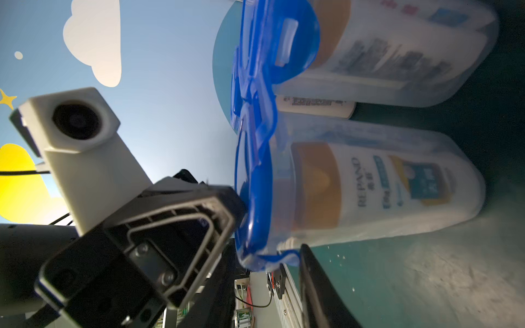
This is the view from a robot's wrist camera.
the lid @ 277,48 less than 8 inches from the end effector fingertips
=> yes
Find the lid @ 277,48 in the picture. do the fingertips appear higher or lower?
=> lower
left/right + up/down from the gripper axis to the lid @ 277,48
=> right by 0.2 inches, up by 3.5 inches
